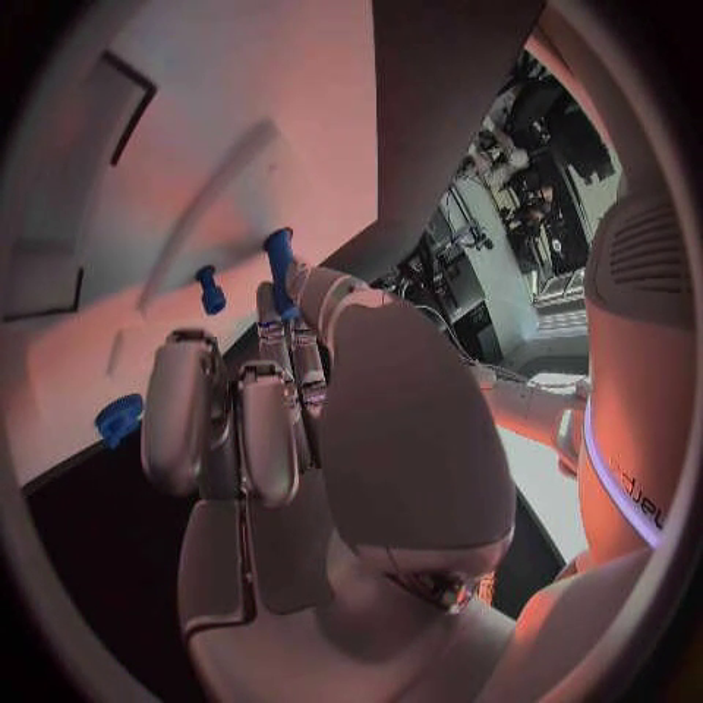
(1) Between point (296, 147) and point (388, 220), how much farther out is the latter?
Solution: 16.1 centimeters.
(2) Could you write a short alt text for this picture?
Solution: A robot hand seen from its wrist reaches toward small blue parts on a pale surface under reddish light.
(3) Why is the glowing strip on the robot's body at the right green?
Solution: It isn't green; the glowing strip is a pale purple.
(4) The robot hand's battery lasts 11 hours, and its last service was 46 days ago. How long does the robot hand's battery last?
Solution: 11 hours
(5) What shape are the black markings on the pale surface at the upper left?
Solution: L-shaped corners
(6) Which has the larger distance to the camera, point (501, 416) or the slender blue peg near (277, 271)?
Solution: Point (501, 416).
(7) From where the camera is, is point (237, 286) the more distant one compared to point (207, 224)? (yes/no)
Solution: Yes.
